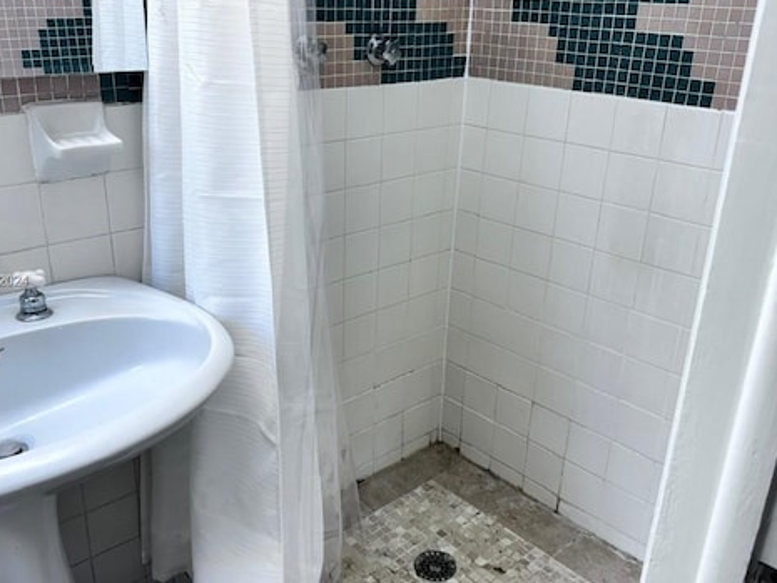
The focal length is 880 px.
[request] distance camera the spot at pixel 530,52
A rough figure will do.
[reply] Around 1.9 meters.
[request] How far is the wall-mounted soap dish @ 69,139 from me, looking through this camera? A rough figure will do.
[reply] Around 1.4 meters.
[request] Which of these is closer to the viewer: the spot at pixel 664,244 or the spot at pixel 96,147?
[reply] The spot at pixel 96,147.
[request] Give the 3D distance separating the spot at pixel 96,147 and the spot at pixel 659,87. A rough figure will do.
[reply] Around 1.0 meters.
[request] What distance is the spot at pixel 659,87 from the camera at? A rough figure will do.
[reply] Around 1.7 meters.
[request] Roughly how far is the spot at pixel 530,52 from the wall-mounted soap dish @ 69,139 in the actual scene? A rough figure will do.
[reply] Around 1.0 meters.
